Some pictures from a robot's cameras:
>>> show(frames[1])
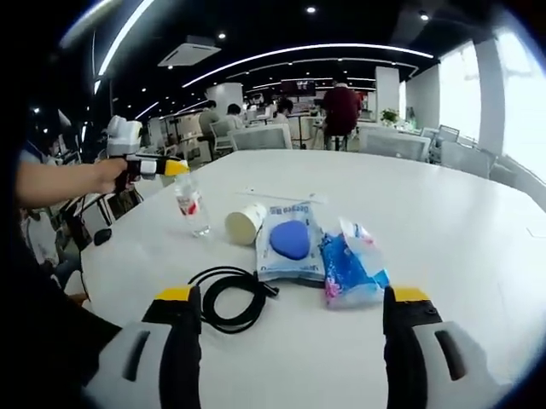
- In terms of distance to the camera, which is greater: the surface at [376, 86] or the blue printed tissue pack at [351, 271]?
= surface at [376, 86]
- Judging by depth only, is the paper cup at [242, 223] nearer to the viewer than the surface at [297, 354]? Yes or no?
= no
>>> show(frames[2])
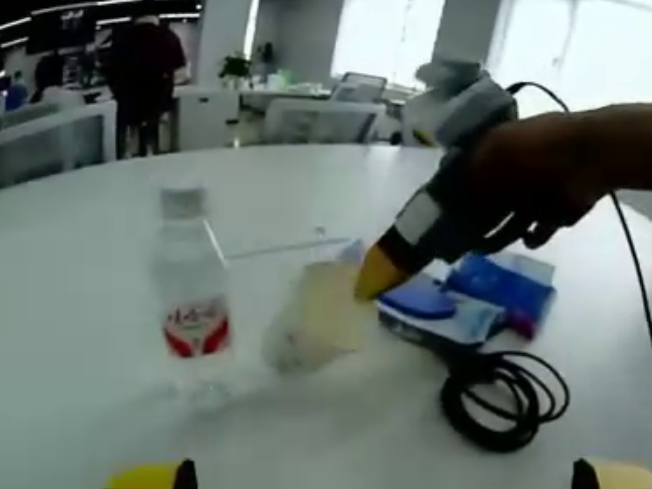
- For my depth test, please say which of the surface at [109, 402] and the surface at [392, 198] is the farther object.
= surface at [392, 198]
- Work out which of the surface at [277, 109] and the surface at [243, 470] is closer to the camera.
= surface at [243, 470]
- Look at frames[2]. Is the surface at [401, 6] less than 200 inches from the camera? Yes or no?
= yes
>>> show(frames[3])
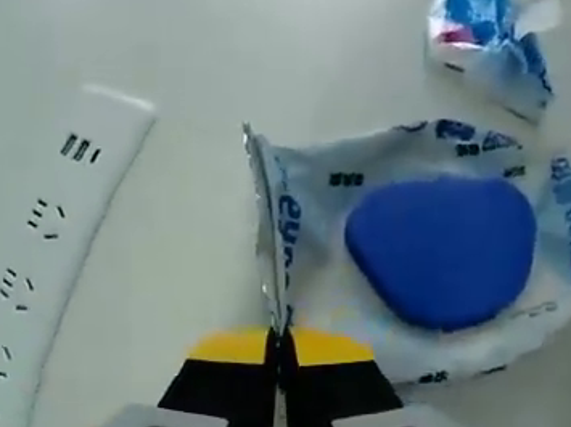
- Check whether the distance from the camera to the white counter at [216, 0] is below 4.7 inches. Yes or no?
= no
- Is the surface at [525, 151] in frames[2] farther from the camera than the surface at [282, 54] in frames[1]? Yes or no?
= no
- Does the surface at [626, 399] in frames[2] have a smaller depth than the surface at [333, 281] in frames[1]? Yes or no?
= no
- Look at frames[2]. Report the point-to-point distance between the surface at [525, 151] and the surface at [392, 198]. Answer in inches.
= 22
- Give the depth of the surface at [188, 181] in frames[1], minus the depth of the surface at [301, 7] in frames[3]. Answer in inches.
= 5
